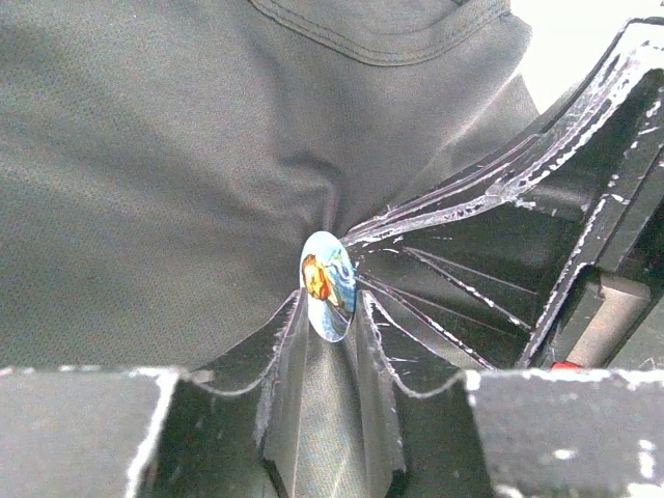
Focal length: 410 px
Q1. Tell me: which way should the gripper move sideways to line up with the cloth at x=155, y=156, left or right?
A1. left

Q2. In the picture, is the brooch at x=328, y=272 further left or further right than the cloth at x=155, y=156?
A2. right

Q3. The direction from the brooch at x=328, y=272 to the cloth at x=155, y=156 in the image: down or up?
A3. up

